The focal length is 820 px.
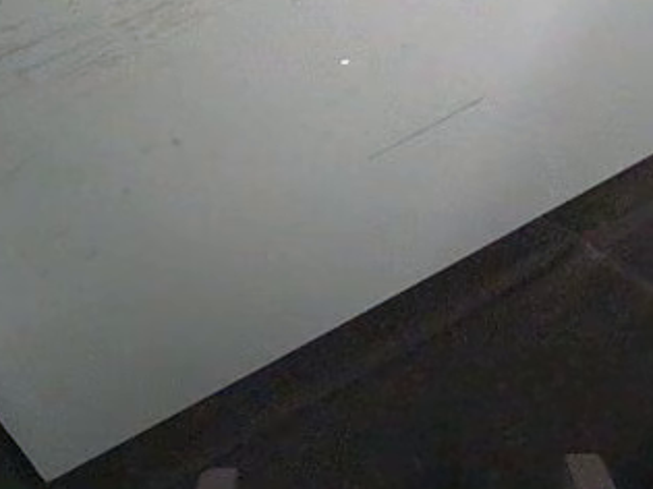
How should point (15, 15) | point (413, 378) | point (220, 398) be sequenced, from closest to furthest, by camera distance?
1. point (413, 378)
2. point (220, 398)
3. point (15, 15)

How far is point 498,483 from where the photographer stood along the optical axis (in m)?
0.337

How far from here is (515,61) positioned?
0.734 metres

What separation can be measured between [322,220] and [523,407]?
0.395m

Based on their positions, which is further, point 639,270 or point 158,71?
point 158,71

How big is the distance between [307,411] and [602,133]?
1.687 feet

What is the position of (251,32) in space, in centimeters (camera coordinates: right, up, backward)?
(-6.1, 17.4, -65.9)

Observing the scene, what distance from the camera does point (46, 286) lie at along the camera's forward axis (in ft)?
2.248

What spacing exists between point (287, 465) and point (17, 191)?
382 millimetres

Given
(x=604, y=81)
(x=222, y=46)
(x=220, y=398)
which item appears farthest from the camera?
(x=604, y=81)

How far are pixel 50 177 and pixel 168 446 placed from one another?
31.7 cm

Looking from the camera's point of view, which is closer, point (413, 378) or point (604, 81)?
point (413, 378)

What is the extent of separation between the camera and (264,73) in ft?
2.209

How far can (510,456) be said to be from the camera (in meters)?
0.345

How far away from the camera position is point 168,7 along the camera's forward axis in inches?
24.98

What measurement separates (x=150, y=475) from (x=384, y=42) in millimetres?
426

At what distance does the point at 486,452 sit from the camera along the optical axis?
13.80 inches

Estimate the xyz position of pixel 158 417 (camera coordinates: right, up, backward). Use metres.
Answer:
(-0.148, -0.152, -0.753)

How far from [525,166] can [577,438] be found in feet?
1.540

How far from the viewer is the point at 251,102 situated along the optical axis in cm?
67.9

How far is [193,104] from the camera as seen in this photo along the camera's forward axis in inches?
26.24

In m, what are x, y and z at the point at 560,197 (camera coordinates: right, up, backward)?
(0.230, 0.046, -0.791)

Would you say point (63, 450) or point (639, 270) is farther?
point (63, 450)
